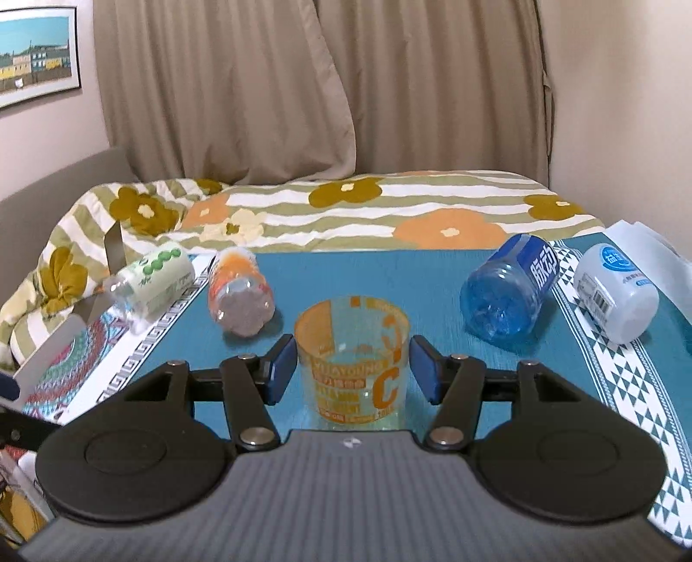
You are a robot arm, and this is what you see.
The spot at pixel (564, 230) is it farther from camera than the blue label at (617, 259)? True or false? true
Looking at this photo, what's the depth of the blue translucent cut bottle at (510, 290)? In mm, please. I'd say 207mm.
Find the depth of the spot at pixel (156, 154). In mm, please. 1427mm from the camera.
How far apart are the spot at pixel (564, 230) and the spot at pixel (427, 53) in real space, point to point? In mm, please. Approximately 958mm.
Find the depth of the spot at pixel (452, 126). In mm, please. 1300mm.
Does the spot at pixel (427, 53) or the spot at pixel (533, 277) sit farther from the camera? The more distant is the spot at pixel (427, 53).
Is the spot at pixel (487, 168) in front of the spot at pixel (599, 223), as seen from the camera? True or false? false
